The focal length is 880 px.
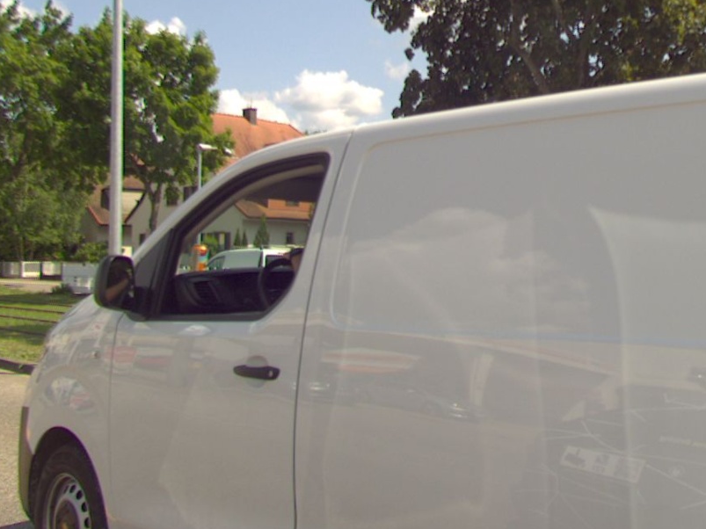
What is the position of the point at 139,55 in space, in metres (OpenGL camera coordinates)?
(-7.17, 7.02, -31.01)

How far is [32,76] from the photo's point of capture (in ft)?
134

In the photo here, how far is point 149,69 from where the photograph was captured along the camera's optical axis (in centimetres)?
3061

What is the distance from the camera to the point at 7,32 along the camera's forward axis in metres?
41.7

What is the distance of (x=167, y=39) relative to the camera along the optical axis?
3028cm

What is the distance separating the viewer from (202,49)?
31.5 metres

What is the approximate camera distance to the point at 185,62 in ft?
100

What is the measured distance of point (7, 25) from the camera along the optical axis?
44705 mm

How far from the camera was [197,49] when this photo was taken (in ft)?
103

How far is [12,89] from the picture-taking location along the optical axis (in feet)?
131
